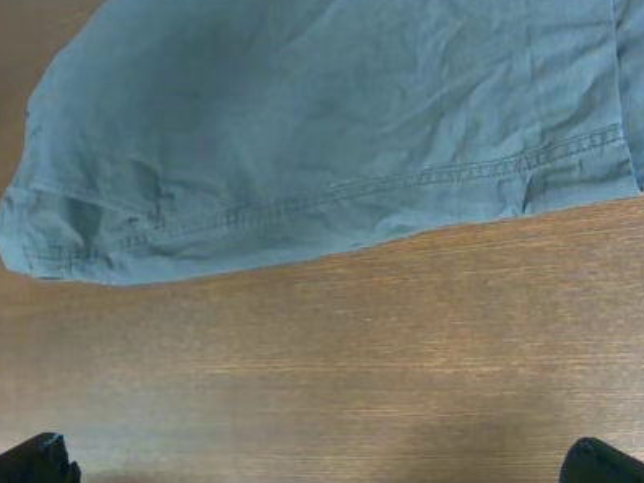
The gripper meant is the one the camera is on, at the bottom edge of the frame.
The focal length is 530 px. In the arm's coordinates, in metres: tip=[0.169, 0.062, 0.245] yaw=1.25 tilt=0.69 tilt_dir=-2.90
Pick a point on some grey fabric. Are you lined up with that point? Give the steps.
Grey fabric: pixel (282, 119)
Going straight down, the gripper lands at: (484, 379)
Error right in the picture ≈ -0.142 m
Error up in the picture ≈ 0.194 m
Picture right, in the arm's axes = (cos(yaw), sin(yaw)) = (cos(1.25), sin(1.25)) = (0.315, 0.949)
Picture up, in the arm's axes = (-sin(yaw), cos(yaw)) = (-0.949, 0.315)
Move = error right × picture right + error up × picture up = -0.142 × (0.315, 0.949) + 0.194 × (-0.949, 0.315) = (-0.229, -0.074) m
Target = tip + move = (0.169, 0.062) + (-0.229, -0.074) = (-0.060, -0.012) m
Length of the move = √((-0.229)² + (-0.074)²) = 0.241 m
Lined up (within 0.02 m)? 0.241 ≥ 0.02, so no
